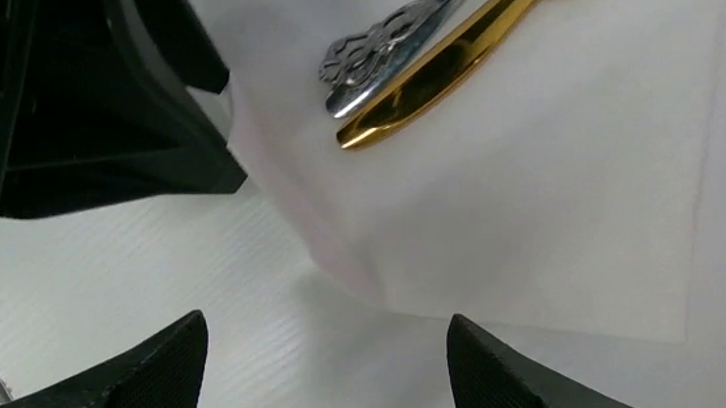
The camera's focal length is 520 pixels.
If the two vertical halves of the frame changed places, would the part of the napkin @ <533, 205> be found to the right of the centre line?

no

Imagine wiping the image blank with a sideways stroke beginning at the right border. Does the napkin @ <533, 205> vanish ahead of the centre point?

yes

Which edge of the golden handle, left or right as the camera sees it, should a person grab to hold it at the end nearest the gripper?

left

